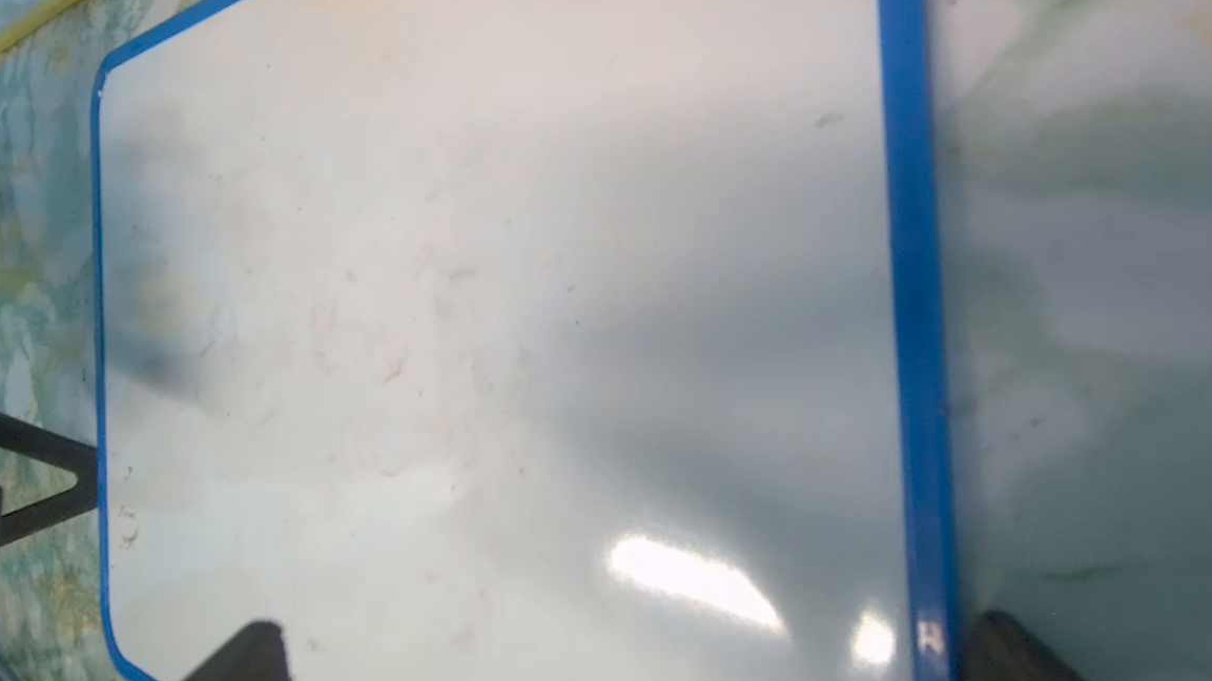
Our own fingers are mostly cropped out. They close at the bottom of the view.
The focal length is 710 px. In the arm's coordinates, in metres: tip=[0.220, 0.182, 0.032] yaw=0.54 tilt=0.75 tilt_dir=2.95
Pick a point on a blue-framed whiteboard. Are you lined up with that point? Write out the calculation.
Blue-framed whiteboard: pixel (521, 354)
Spot straight below the gripper: (702, 586)
Offset right in the picture ≈ -0.040 m
Offset up in the picture ≈ 0.034 m
Picture right, in the arm's axes = (cos(yaw), sin(yaw)) = (cos(0.54), sin(0.54)) = (0.858, 0.514)
Picture up, in the arm's axes = (-sin(yaw), cos(yaw)) = (-0.514, 0.858)
Move = offset right * picture right + offset up * picture up = -0.040 * (0.858, 0.514) + 0.034 * (-0.514, 0.858) = (-0.052, 0.009) m
Target = tip + move = (0.220, 0.182) + (-0.052, 0.009) = (0.168, 0.191) m
Length of the move = sqrt((-0.052)^2 + 0.009^2) = 0.053 m
Lined up (within 0.02 m)? 0.053 >= 0.02, so no
